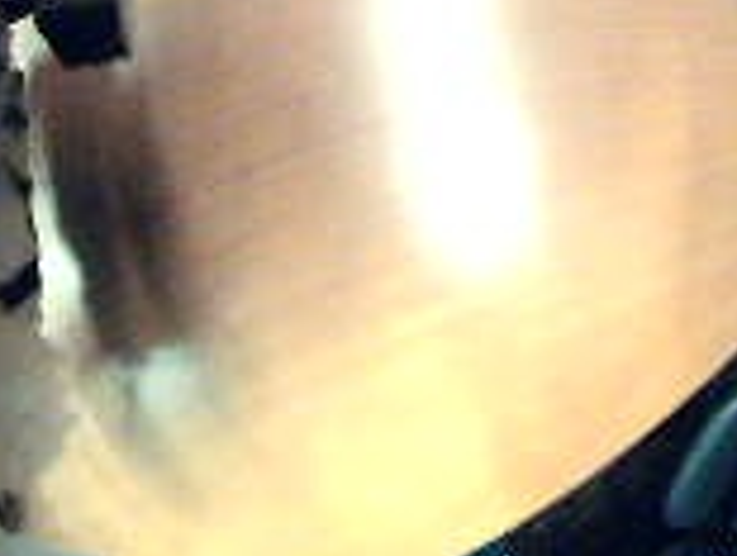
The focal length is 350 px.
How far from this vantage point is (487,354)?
0.14 m

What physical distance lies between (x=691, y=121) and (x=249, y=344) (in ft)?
0.78

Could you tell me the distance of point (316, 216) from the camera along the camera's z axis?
4.85 inches

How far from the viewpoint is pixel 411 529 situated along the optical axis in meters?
0.16

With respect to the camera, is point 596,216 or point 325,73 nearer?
point 325,73

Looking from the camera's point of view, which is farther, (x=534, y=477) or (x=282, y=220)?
(x=534, y=477)

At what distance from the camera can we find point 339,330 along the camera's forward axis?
133 millimetres

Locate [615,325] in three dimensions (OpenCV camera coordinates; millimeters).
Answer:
(124, 24, 150)

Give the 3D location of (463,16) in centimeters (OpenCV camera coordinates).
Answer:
(2.8, -9.8, 11.1)

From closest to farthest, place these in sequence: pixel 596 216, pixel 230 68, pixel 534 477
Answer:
pixel 230 68 → pixel 596 216 → pixel 534 477

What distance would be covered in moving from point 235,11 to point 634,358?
0.24m

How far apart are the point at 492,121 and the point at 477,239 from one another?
4.6 centimetres

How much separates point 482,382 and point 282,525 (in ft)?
0.38

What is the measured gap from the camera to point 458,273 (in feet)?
0.44

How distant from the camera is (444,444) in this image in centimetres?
15.1

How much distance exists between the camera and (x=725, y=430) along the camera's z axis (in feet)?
1.84

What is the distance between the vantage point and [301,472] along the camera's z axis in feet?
0.47

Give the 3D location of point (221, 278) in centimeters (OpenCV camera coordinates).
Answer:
(-5.1, 0.0, 12.4)

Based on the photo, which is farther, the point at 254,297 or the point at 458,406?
the point at 458,406

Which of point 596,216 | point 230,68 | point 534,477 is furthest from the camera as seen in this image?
point 534,477

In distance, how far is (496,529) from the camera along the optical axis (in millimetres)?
172

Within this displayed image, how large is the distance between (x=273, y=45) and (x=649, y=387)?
0.26m

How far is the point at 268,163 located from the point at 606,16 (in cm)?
15.7
